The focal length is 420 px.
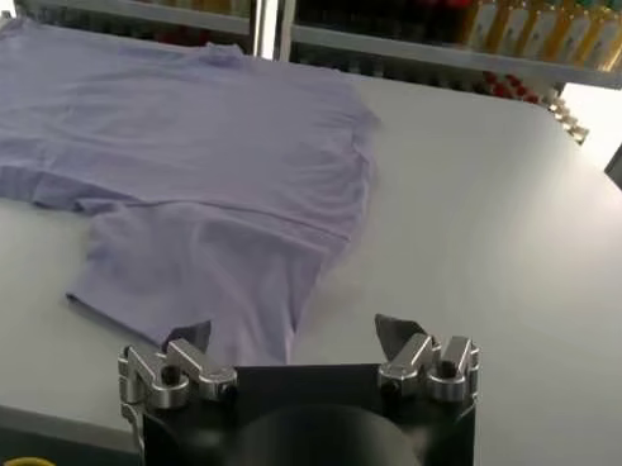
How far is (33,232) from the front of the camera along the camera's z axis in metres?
0.31

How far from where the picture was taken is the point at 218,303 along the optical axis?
0.913 feet

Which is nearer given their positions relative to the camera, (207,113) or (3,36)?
(207,113)

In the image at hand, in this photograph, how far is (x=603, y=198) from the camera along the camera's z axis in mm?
476

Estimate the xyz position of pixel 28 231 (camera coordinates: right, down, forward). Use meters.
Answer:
(-0.217, -0.002, 0.307)

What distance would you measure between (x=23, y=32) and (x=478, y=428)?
779 mm

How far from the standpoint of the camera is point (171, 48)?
0.65 m

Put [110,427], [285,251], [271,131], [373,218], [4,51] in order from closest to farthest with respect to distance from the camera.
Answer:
[110,427] → [285,251] → [373,218] → [271,131] → [4,51]

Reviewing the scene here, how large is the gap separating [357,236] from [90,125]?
0.31 m

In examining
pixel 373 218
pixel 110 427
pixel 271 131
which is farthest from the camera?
pixel 271 131

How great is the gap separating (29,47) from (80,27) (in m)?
0.92

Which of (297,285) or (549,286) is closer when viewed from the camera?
(297,285)

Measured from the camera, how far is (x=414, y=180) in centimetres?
44.9

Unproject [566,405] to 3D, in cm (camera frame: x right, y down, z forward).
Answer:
(16.0, 10.8, 27.0)

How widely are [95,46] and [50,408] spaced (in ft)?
1.90

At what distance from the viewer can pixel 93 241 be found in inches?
12.10

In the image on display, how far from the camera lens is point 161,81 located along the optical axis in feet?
1.79

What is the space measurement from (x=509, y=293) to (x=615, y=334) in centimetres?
7.6

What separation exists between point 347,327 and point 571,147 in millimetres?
455

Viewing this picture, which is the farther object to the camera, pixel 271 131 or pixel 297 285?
pixel 271 131

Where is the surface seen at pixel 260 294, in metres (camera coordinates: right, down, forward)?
(-0.035, 0.043, 0.289)

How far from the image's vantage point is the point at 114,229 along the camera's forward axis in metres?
0.32

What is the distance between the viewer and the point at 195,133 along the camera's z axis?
0.46 metres
